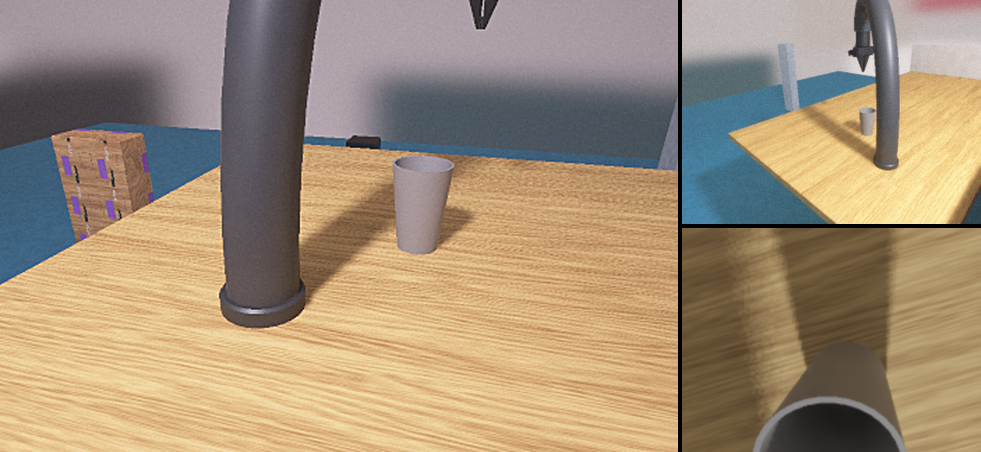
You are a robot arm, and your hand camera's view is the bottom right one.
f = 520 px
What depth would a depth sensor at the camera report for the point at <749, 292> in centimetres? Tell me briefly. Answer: 35.2 cm.
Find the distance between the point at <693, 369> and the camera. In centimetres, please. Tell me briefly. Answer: Looks like 37.3 cm.
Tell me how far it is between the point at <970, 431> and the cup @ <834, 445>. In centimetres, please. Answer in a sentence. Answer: It comes to 10.4 cm.
